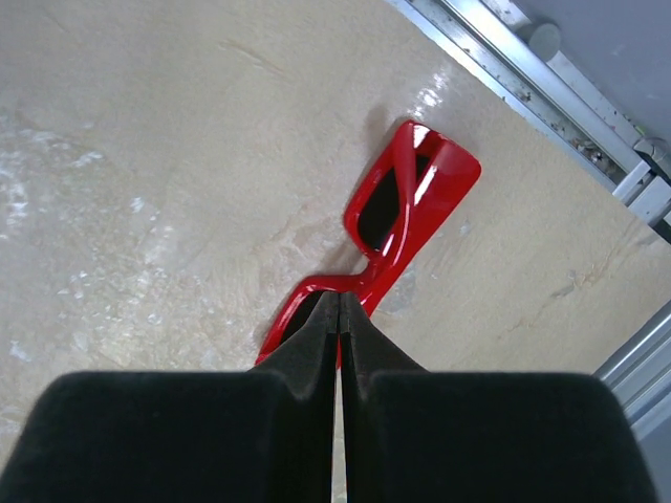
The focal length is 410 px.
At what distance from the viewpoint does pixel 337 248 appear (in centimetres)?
20.0

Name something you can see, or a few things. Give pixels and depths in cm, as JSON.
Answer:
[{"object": "desk", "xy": [158, 157], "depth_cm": 16.5}, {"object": "red sunglasses", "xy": [404, 209], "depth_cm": 17.2}]

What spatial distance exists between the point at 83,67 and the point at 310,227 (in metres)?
0.106

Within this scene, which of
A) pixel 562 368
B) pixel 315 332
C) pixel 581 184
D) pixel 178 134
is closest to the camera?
pixel 315 332

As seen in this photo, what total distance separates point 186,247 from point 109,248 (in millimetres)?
32

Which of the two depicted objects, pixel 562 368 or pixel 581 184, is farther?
pixel 562 368

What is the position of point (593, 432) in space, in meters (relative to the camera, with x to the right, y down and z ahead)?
(0.019, 0.014, 0.031)

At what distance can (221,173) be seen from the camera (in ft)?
0.565

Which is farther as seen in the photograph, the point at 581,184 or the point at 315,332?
the point at 581,184

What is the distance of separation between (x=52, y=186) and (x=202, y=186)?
57 mm

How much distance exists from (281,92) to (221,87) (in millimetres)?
23

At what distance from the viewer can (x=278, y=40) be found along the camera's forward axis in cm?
15.3

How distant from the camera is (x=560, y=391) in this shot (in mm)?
33

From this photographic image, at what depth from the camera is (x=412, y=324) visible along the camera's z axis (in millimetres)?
231

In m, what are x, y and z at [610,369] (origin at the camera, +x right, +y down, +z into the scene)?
(0.187, 0.079, 0.284)

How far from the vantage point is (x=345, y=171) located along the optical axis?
18.2 centimetres

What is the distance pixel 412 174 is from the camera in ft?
0.547

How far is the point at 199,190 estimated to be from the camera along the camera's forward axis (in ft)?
0.570
